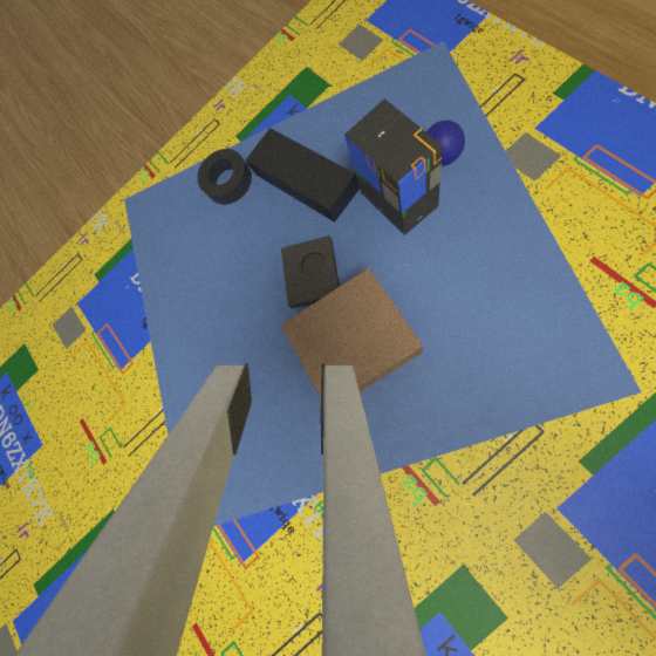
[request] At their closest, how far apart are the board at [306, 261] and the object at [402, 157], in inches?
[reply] 2.2
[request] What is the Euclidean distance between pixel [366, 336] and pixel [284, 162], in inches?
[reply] 8.3
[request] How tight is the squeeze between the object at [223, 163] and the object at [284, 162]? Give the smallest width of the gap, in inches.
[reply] 0.2
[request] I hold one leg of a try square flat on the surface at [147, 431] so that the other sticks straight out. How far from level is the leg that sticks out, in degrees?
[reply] 90
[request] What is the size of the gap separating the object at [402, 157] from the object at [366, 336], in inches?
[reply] 2.1
